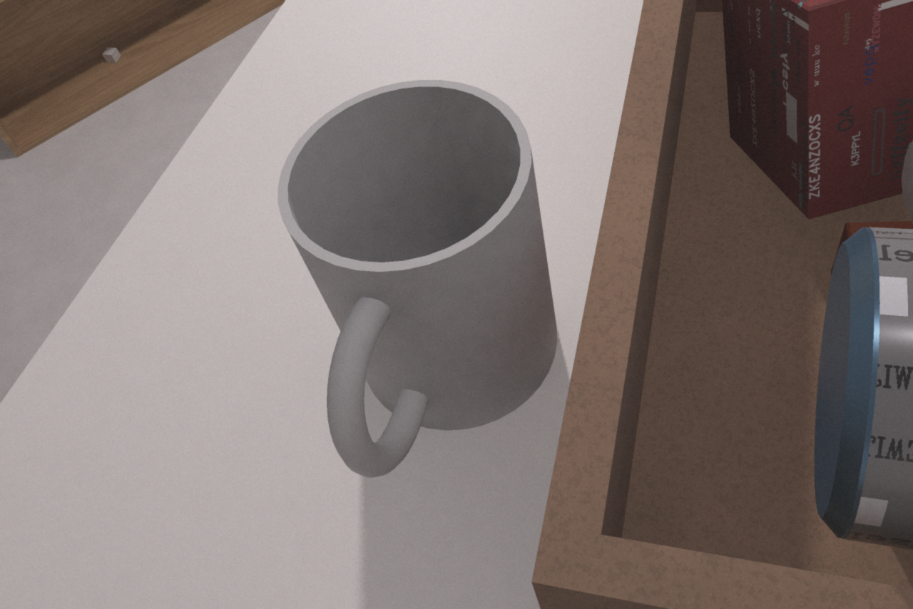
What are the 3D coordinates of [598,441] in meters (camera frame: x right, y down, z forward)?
(0.033, 0.032, 0.198)

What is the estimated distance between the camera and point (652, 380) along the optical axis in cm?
28.5

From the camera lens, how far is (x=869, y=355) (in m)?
0.17

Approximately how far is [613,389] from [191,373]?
0.600 ft

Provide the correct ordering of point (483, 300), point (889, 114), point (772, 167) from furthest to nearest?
point (772, 167) > point (889, 114) > point (483, 300)

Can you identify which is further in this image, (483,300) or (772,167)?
(772,167)

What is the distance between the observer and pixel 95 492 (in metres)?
0.30

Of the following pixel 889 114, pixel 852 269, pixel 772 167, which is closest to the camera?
pixel 852 269

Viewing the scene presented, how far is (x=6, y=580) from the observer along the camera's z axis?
0.29 metres

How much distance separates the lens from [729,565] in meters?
0.18

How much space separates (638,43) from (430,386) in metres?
0.13

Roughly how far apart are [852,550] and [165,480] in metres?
0.22

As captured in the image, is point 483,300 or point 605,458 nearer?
point 605,458

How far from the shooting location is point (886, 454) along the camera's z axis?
0.17 m

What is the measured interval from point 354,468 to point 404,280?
0.184ft

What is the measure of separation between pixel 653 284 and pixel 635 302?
6.9cm

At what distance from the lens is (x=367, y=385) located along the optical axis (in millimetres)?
307

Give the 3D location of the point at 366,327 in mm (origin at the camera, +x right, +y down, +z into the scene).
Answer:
(-24, 6, 223)

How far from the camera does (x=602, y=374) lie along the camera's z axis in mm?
208

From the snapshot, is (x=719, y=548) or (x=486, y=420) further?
(x=486, y=420)

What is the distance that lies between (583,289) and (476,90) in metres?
0.10

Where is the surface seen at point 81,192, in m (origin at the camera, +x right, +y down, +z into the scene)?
(-0.679, -0.203, 1.540)

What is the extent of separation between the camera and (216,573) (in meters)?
0.28
